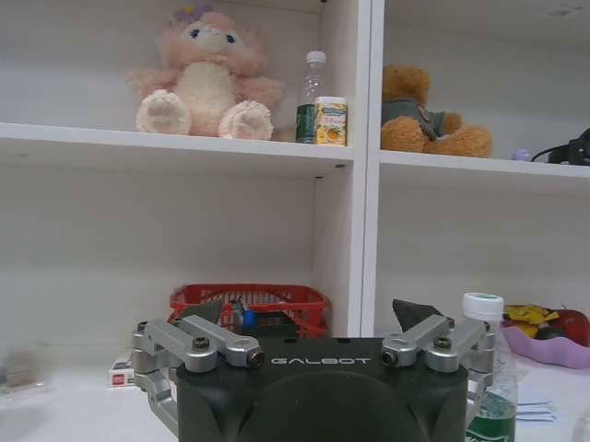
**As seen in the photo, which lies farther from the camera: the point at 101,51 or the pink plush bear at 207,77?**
The point at 101,51

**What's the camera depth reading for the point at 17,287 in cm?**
Approx. 64.7 cm

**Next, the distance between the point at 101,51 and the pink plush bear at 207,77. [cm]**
Approx. 25.8 cm

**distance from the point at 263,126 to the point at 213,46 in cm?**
Approx. 18.9 cm

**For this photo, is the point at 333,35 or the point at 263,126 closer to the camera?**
The point at 263,126

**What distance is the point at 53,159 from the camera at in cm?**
Approx. 57.3 cm

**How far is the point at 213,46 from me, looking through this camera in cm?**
Approx. 57.9 cm

